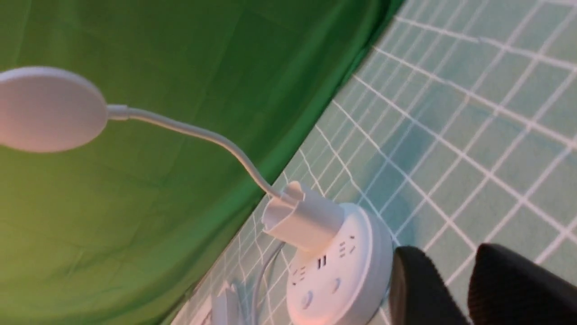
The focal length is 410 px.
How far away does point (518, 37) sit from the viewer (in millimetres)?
366

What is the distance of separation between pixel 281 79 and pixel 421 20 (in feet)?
0.715

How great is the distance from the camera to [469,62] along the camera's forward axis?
0.408m

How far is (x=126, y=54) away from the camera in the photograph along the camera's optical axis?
596 millimetres

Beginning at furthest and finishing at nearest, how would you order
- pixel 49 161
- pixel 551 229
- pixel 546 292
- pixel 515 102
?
pixel 49 161, pixel 515 102, pixel 551 229, pixel 546 292

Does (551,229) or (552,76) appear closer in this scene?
(551,229)

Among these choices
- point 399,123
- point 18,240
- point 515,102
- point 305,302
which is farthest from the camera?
point 18,240

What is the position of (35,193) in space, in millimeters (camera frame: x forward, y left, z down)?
(678, 418, 45)

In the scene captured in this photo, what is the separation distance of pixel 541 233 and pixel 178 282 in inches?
26.12

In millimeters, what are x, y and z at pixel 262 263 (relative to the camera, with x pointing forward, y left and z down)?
(596, 38, 142)

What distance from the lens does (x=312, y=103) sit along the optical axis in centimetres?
65.2

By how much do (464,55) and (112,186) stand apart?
56.5 cm

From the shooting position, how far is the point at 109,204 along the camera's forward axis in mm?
703

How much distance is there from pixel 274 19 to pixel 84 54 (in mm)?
278

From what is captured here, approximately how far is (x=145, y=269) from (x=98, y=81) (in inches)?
14.08

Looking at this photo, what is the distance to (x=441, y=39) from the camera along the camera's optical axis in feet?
1.532

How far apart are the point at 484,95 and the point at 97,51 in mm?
512

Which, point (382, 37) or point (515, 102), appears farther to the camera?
point (382, 37)

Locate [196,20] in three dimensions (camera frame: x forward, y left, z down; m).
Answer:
(0.585, 0.131, -0.208)

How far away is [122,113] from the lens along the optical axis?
0.325m

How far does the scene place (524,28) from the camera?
0.364 m

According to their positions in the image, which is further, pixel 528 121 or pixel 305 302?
pixel 305 302

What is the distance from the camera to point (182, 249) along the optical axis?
29.65 inches
